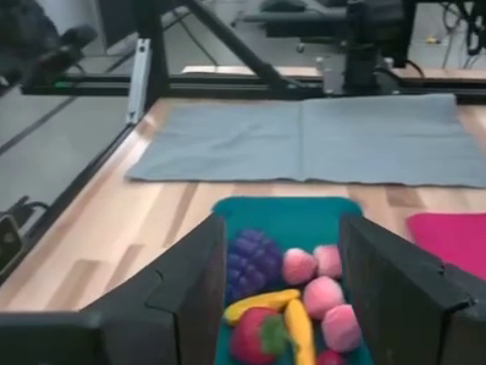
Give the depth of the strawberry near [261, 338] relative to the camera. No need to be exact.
27 cm
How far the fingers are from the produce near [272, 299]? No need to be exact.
22 cm
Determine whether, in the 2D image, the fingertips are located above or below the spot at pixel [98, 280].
Above
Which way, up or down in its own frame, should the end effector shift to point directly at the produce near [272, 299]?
Down
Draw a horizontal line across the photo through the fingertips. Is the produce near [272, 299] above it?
No
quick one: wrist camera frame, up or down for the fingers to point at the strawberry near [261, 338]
Down
